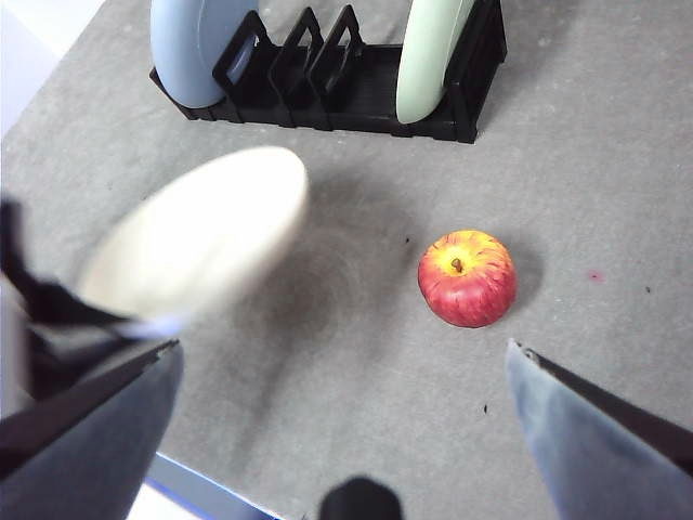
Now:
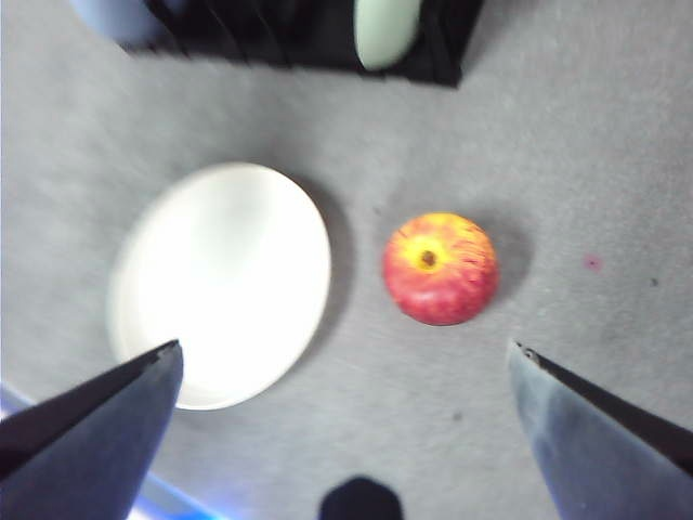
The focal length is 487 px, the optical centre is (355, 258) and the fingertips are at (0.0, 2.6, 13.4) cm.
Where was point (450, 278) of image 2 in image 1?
[477, 278]
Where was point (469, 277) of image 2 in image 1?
[493, 277]
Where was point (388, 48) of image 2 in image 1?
[419, 105]
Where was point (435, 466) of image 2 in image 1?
[467, 452]
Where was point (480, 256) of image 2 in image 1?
[501, 261]
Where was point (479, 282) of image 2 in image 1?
[501, 282]
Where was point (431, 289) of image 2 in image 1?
[461, 288]
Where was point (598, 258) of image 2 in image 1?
[599, 272]
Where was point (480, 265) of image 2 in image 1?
[501, 268]
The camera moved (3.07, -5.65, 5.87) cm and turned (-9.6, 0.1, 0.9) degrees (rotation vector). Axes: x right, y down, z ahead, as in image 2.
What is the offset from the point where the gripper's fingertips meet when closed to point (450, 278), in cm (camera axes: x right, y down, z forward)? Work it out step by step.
Same point in image 1: (477, 278)
Lens distortion: small
Corrected for the turn = (477, 278) rotated by (9.6, -0.1, -0.9) degrees = (477, 194)
Shift in y = 194 - 278 = -84 px
Pixels from centre = 194 - 258 = -64 px
Depth = (focal length · move down - pixels from centre · move ahead) / shift = (487 · (-5.65) - (-64) · 5.87) / (-84) = (-2751.55 - (-375.68)) / (-84) = -2375.87 / (-84) = 28.3 cm
Right of the camera = (x - centre x) · depth / focal length = (450 - 355) · 28.3 / 487 = 5.5 cm
Down from the camera = (y - centre y) · depth / focal length = (278 - 258) · 28.3 / 487 = 1.2 cm
Offset = (right, down, depth) - fingertips = (5.5, 1.2, 28.3) - (0.0, 2.6, 13.4) = (5.5, -1.4, 14.9) cm
Between the fingers? no
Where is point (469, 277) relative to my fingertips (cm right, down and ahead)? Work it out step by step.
Same point in image 1: (493, 277)
Lens distortion: small
Corrected for the turn = (493, 277) rotated by (9.6, -0.1, -0.9) degrees = (493, 193)
Shift in y = 193 - 277 = -84 px
Pixels from centre = 193 - 258 = -65 px
Depth = (focal length · move down - pixels from centre · move ahead) / shift = (487 · (-5.65) - (-65) · 5.87) / (-84) = (-2751.55 - (-381.55)) / (-84) = -2370 / (-84) = 28.2 cm
Right of the camera = (x - centre x) · depth / focal length = (469 - 355) · 28.2 / 487 = 6.6 cm
Down from the camera = (y - centre y) · depth / focal length = (277 - 258) · 28.2 / 487 = 1.1 cm
Offset = (right, down, depth) - fingertips = (6.6, 1.1, 28.2) - (0.0, 2.6, 13.4) = (6.6, -1.5, 14.8) cm
Between the fingers? no
